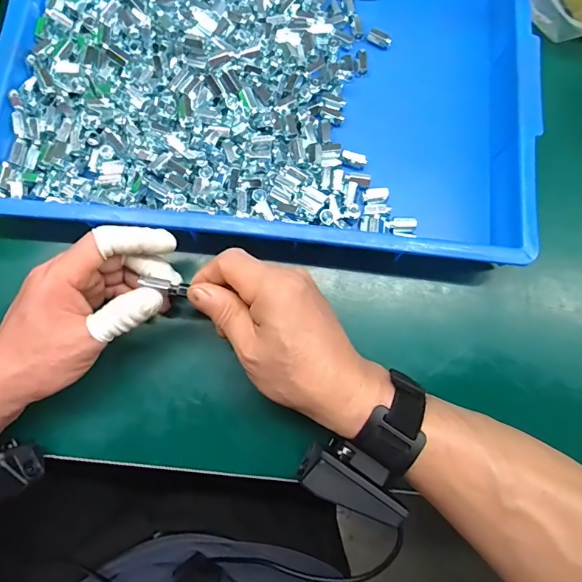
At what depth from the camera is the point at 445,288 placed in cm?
34.7

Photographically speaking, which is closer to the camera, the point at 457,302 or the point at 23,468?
the point at 23,468

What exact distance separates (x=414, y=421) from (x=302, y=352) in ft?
0.263

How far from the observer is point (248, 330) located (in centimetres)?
27.7

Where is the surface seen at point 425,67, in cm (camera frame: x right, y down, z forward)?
(12.0, -20.0, 37.0)

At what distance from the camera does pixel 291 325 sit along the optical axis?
26.2 centimetres

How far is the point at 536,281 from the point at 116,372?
343 mm

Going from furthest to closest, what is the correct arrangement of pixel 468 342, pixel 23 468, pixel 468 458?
1. pixel 468 342
2. pixel 23 468
3. pixel 468 458

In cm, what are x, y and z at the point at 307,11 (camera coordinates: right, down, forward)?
(1.5, -24.9, 36.3)

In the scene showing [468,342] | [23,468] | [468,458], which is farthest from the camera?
[468,342]

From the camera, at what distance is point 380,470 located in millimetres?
288

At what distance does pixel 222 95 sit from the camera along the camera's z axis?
13.31 inches

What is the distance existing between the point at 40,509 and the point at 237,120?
0.431 metres

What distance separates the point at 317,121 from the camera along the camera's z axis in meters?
0.354

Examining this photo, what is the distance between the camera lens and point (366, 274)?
34.9cm

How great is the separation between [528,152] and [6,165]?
403 millimetres

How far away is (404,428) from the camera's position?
263 millimetres

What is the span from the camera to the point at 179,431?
1.071ft

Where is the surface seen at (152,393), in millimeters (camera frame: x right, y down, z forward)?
(-106, 77, 331)

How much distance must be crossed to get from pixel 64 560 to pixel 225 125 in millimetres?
431
